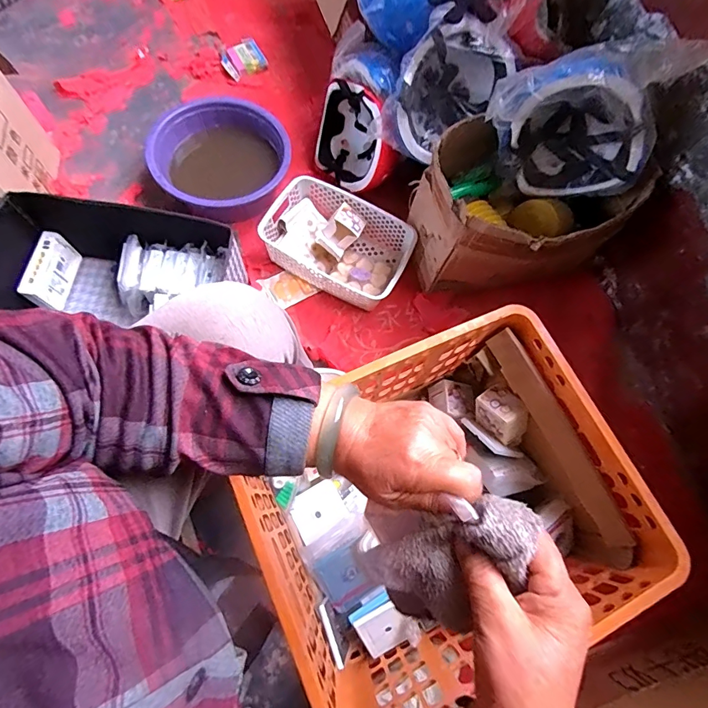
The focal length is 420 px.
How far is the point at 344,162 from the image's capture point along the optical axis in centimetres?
101.9

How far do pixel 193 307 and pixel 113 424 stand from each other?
12.2cm

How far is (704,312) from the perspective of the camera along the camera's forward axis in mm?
731

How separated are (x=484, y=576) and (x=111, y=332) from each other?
0.305 meters

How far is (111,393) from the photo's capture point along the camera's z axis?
0.285 metres

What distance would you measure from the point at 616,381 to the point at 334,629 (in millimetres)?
733

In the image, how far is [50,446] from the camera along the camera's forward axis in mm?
249

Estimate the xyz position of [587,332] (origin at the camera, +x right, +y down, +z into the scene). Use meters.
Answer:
(0.505, -0.047, 0.917)

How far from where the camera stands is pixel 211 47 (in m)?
1.159

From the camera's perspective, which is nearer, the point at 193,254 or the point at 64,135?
the point at 193,254

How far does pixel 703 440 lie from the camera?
78.2 cm

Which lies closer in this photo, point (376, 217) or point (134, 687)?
point (134, 687)

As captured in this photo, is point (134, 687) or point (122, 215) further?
point (122, 215)

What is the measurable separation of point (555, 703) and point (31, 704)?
0.775 ft

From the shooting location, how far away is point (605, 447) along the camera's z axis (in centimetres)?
56.7

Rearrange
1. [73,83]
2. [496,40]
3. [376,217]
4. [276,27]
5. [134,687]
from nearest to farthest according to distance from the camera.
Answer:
[134,687]
[496,40]
[376,217]
[73,83]
[276,27]

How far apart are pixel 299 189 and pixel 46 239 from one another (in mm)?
507

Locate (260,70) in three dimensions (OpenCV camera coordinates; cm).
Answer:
(-24.9, -75.3, 112.6)

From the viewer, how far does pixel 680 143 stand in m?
0.694

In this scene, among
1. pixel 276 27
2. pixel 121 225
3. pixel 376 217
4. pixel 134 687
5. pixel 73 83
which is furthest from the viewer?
pixel 276 27

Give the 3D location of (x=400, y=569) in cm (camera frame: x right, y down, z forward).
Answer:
(3.3, 15.0, 29.6)

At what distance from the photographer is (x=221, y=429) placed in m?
0.305

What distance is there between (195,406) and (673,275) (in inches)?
34.09
